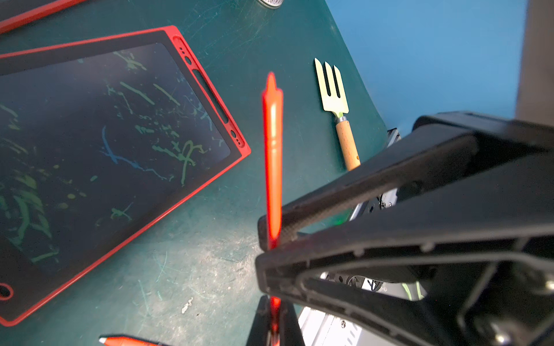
further back: the shaft at (272, 144) or the red-framed writing tablet at (104, 150) = red-framed writing tablet
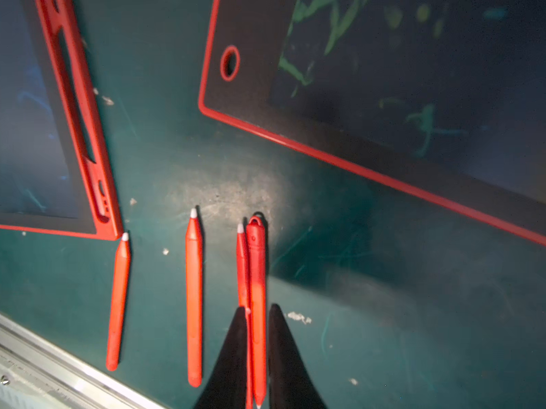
further back: pixel (311, 67) or pixel (261, 361) = pixel (261, 361)
